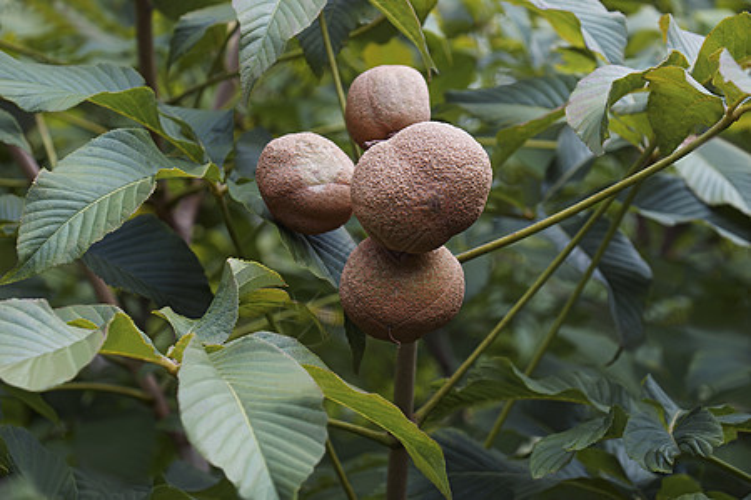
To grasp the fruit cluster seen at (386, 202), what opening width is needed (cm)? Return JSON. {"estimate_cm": 8.0}
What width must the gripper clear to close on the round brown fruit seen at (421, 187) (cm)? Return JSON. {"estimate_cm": 4.2}
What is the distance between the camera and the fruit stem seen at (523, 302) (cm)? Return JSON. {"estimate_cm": 45.7}
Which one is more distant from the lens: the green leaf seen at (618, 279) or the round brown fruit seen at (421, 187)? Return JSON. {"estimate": "green leaf"}
